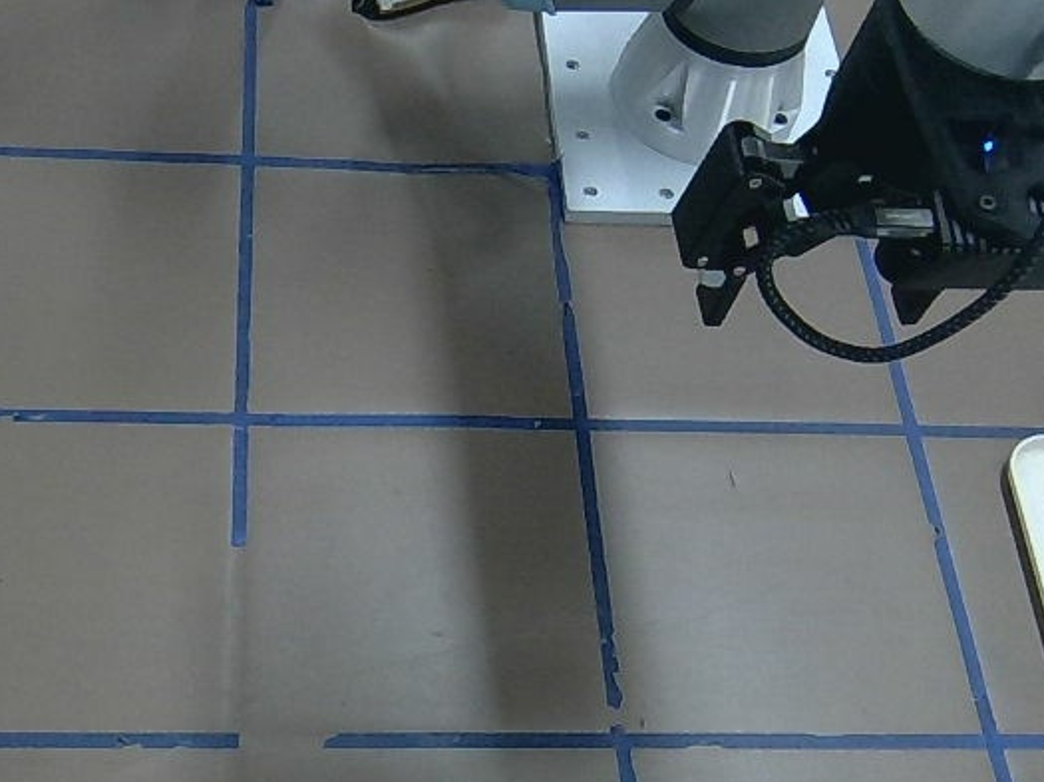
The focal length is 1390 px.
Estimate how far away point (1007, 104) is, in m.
0.47
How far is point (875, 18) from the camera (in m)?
0.48
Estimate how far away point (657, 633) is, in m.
0.90
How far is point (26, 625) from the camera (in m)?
0.89
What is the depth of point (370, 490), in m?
0.94
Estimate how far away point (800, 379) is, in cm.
100.9
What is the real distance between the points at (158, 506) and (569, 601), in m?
0.28
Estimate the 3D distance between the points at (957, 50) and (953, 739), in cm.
53.6
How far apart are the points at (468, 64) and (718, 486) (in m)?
0.43
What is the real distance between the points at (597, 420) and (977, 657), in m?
0.29
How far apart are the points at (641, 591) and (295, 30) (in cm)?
57.3
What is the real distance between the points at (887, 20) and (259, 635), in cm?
53.4
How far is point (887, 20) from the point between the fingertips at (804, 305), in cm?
16.6
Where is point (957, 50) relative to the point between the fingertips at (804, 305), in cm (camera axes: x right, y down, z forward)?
-0.6, -5.5, -17.0
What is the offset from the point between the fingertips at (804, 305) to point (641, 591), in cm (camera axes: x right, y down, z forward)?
-1.2, 14.1, 29.2
